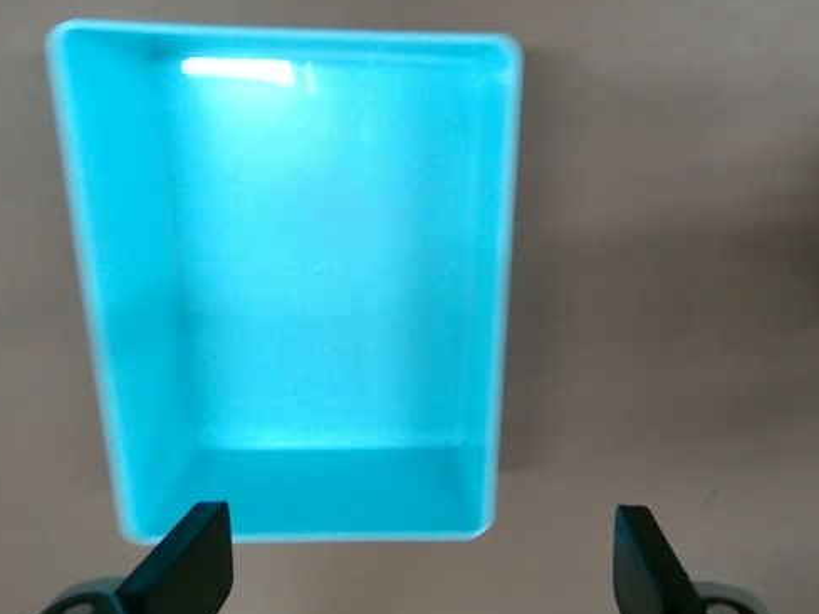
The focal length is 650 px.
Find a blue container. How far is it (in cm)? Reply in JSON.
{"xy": [292, 197], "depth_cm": 46.1}
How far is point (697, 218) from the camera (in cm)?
49.1
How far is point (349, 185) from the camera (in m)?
0.462
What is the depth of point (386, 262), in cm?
48.2
